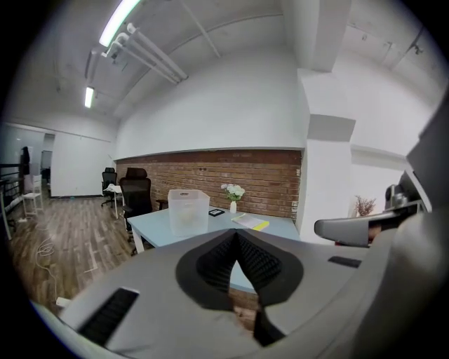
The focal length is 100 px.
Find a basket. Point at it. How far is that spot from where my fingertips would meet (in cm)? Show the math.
Where the fingertips would meet: pixel (237, 225), depth ≈ 11.0 cm
Basket: pixel (189, 210), depth ≈ 56.0 cm
Forward = object depth − fingertip depth = 56.0 − 11.0 = 45.0 cm
Right of the fingertips ≈ -24.4 cm
Down from the fingertips ≈ 13.8 cm
Straight-line distance = √(forward² + right² + down²) = √(45.0² + (-24.4)² + 13.8²) = 53.0 cm
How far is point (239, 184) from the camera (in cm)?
110.7
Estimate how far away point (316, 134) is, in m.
0.659
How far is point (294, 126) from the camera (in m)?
0.806
